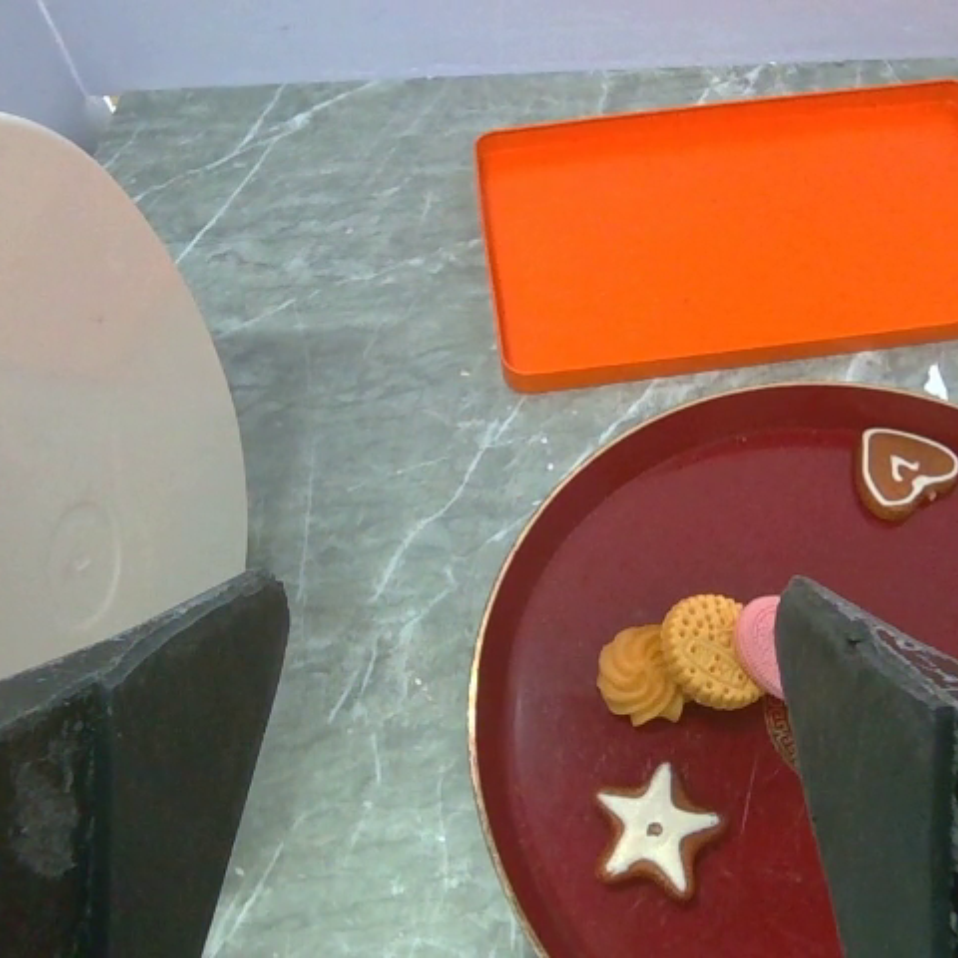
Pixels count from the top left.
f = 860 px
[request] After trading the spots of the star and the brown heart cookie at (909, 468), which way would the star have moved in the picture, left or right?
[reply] right
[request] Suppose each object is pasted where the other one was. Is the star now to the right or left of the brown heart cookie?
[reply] right
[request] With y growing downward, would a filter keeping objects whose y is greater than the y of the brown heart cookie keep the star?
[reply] yes
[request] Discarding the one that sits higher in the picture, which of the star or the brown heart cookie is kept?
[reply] the star
